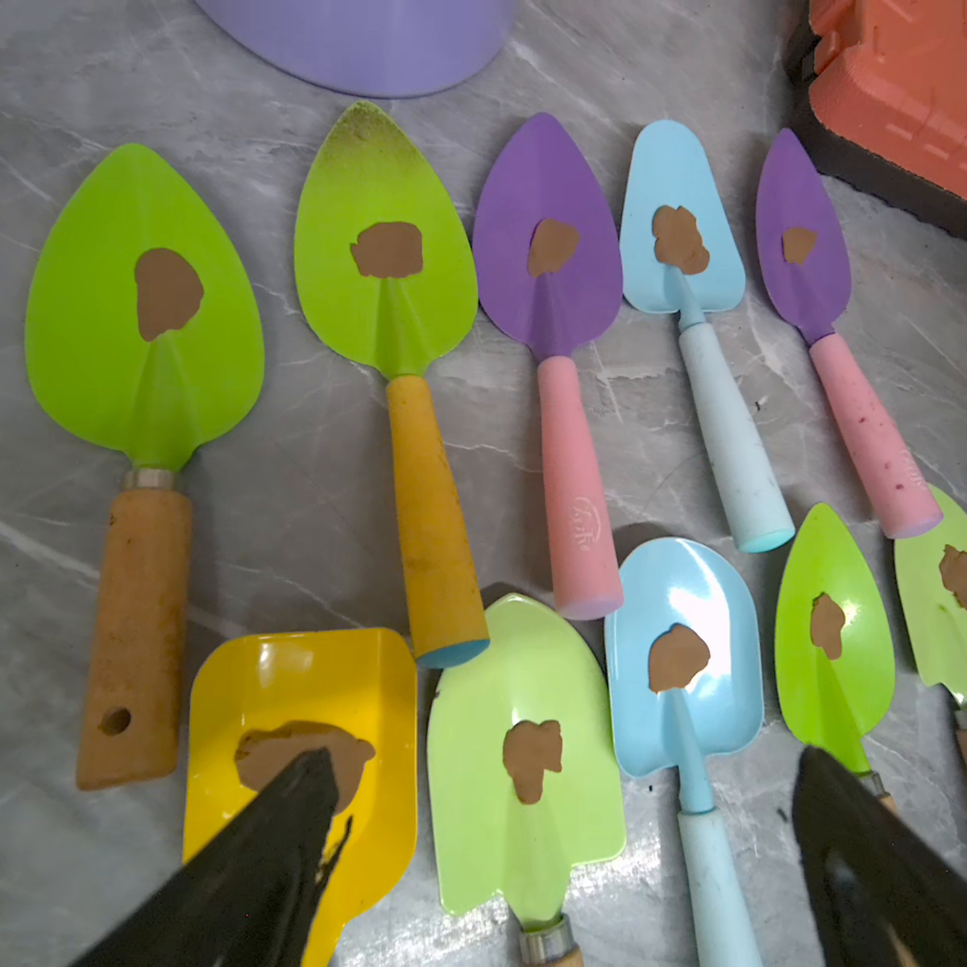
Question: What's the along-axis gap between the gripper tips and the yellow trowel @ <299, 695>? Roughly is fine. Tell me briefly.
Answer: 67 millimeters.

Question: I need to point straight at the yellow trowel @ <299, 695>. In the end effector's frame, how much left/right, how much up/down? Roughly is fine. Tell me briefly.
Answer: The gripper should go 86 millimeters left and 52 millimeters down.

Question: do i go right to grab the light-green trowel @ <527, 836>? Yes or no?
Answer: no

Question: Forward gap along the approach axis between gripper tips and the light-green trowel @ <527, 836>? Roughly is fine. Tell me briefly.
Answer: The light-green trowel @ <527, 836>: 59 millimeters.

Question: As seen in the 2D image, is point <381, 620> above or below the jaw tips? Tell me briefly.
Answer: In the 2D image, point <381, 620> is above the jaw tips.

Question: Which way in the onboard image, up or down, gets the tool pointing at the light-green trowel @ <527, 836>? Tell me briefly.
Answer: That's a move down.

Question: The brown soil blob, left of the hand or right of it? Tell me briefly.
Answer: Hmm, left.

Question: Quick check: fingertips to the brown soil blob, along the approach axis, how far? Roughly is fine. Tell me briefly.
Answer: 77 millimeters more.

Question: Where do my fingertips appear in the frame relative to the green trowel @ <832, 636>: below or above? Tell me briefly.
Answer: The fingertips appear below the green trowel @ <832, 636> in the frame.

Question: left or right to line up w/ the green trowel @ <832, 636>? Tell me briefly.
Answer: Right, no doubt.

